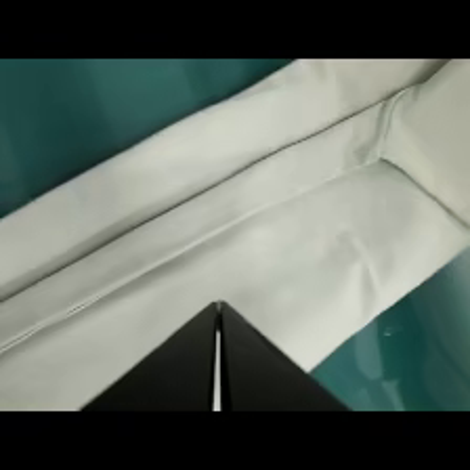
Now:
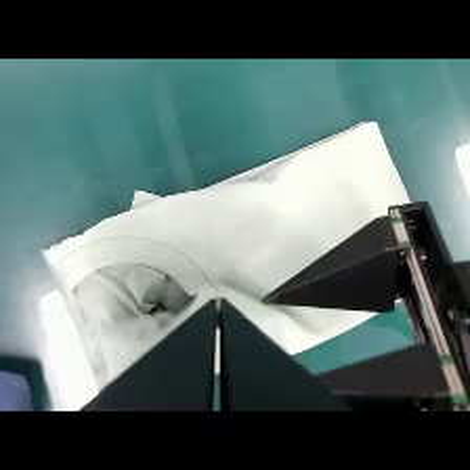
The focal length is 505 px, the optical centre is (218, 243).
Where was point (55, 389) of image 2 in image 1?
out of view
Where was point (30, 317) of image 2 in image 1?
out of view
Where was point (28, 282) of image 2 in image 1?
out of view
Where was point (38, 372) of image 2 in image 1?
out of view
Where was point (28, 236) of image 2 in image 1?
out of view
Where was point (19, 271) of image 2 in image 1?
out of view
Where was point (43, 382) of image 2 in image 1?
out of view
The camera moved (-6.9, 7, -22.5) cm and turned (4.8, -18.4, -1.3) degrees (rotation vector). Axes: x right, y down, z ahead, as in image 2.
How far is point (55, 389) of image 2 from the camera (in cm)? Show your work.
In image 1: out of view, so can't triangulate
Estimated depth ≈ 43.8 cm
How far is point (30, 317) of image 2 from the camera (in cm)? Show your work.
In image 1: out of view, so can't triangulate
Estimated depth ≈ 44.4 cm
